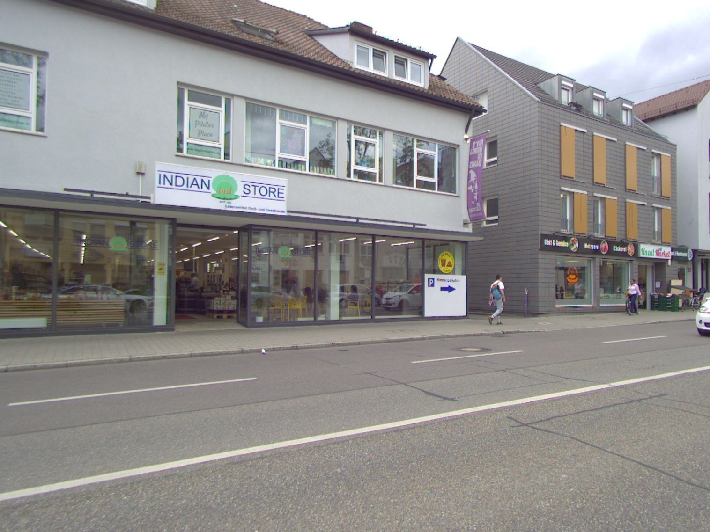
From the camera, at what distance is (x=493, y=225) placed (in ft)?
71.9

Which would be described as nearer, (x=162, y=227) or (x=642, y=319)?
(x=162, y=227)

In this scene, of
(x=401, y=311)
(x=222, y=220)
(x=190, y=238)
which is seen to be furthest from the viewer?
(x=190, y=238)

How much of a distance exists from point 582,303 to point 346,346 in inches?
608

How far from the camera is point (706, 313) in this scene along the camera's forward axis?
510 inches

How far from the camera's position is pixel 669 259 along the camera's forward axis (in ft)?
83.9

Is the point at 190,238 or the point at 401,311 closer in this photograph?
the point at 401,311

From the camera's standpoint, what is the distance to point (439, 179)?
1892 cm

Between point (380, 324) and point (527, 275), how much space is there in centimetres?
891

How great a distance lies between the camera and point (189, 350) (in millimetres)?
9358

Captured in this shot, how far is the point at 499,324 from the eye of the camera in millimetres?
14435

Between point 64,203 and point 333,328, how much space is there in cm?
725

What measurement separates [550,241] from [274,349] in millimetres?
14758

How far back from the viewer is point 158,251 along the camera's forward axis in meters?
12.7

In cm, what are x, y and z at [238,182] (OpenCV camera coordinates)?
(-314, -217, 1242)

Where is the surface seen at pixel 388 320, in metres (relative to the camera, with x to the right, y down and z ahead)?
(1.10, 1.76, 15.36)

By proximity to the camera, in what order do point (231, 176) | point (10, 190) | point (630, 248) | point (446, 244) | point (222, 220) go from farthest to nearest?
point (630, 248)
point (446, 244)
point (222, 220)
point (231, 176)
point (10, 190)

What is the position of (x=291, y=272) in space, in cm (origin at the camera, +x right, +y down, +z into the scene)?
(-345, 33, 2505)

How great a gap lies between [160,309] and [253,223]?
3.73m

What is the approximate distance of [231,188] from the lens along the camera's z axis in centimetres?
1232

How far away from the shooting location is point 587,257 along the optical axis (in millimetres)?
22120

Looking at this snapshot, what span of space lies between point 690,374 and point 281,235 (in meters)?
12.5

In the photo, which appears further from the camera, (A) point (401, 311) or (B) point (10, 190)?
(A) point (401, 311)
